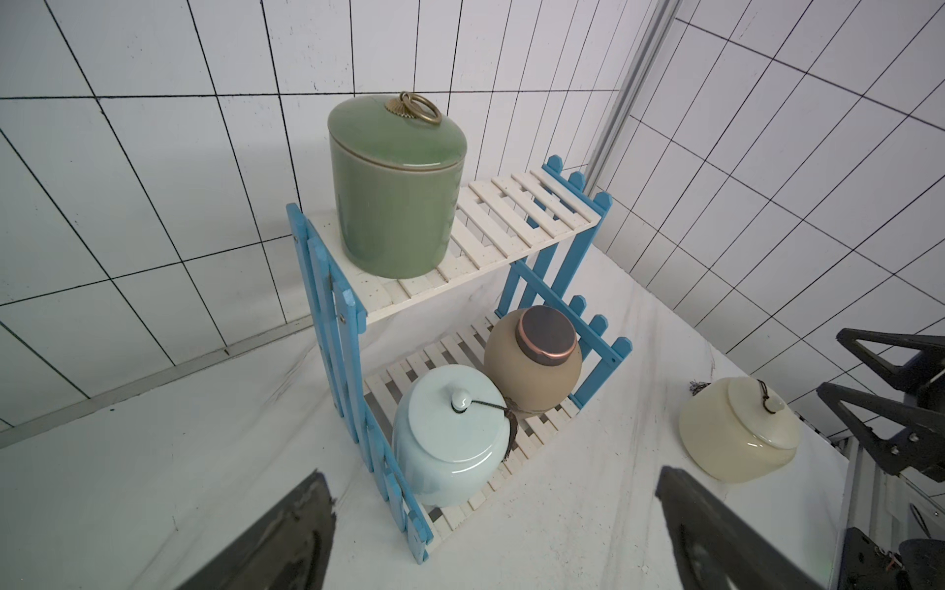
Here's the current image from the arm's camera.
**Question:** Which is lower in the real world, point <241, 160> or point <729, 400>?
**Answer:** point <729, 400>

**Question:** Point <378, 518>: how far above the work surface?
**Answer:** 0.0 centimeters

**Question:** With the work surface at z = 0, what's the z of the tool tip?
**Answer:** 34.2 centimeters

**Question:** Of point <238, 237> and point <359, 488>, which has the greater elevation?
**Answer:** point <238, 237>

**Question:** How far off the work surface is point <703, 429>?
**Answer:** 6.3 centimeters

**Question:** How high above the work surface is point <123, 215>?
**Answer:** 19.7 centimeters

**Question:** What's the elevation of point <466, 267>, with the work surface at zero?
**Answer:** 26.7 centimeters

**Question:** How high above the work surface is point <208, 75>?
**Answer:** 30.1 centimeters

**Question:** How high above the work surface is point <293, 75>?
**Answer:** 30.2 centimeters

